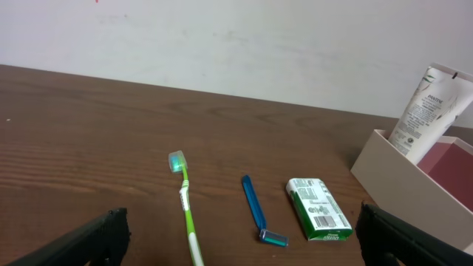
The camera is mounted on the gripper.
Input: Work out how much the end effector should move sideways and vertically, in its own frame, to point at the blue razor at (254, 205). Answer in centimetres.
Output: right 2.2 centimetres / down 15.1 centimetres
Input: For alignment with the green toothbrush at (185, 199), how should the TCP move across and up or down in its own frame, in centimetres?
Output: left 6.5 centimetres / down 13.2 centimetres
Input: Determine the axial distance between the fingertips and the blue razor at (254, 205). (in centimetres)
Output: approximately 17.1 centimetres
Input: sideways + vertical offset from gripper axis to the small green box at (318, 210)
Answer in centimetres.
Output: right 10.1 centimetres / down 14.8 centimetres
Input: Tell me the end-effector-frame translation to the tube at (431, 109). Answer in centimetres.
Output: right 25.6 centimetres / down 3.8 centimetres / forward 22.7 centimetres
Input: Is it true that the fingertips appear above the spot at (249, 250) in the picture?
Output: yes
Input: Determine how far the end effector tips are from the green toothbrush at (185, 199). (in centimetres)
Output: approximately 21.7 centimetres
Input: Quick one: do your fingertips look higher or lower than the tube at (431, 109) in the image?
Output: lower
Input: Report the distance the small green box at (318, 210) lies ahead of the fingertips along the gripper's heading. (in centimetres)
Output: approximately 15.7 centimetres
